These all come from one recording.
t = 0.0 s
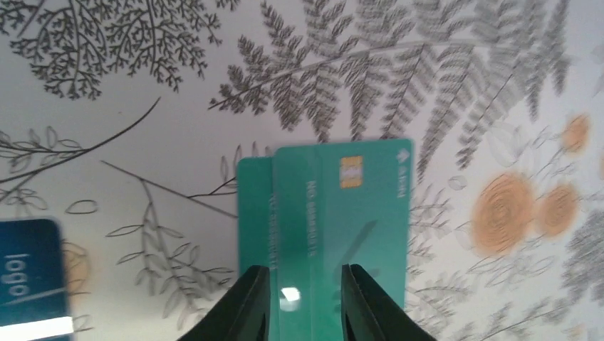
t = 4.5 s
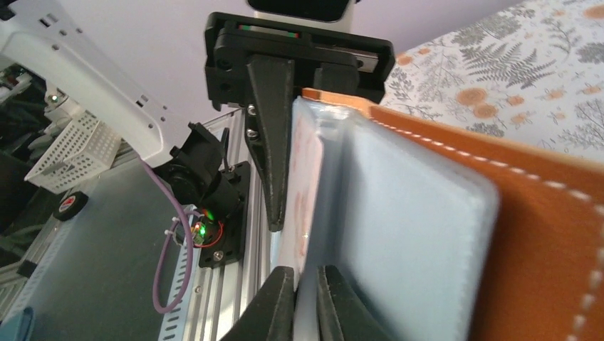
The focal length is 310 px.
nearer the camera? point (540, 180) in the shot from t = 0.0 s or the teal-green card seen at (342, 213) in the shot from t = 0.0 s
The teal-green card seen at (342, 213) in the shot from t = 0.0 s.
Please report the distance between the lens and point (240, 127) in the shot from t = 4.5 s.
~66.3 cm.
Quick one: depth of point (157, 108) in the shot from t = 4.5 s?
~35.8 cm.
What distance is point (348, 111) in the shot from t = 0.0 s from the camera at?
~10.3 cm.
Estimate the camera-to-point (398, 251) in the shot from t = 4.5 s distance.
~7.1 cm.
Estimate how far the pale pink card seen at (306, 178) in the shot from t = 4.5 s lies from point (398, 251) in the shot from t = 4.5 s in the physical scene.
~4.0 cm.
